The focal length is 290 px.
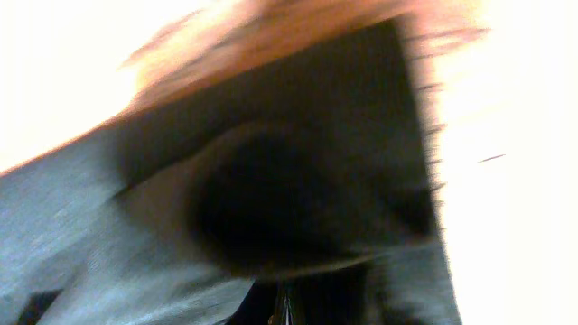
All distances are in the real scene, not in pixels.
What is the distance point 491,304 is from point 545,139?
0.242 ft

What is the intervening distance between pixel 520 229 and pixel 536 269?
0.024 m

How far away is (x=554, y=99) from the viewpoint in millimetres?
63

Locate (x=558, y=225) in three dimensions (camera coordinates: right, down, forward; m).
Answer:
(0.079, 0.019, 0.084)

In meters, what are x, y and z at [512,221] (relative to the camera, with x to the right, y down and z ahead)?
(0.066, 0.018, 0.085)

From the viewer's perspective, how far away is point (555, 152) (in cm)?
7.1

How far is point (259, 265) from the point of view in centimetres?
9.7

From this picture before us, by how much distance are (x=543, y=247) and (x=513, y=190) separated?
30mm

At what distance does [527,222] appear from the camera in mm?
84

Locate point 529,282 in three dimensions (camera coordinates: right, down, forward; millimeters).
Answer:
(85, 42, 101)

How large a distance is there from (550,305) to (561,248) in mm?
35

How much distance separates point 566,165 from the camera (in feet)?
0.237

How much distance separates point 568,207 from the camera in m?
0.080

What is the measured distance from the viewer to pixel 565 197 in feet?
0.256

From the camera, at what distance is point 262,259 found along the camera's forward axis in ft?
0.318

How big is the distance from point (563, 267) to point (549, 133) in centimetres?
5.8

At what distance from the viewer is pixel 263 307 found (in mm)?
60
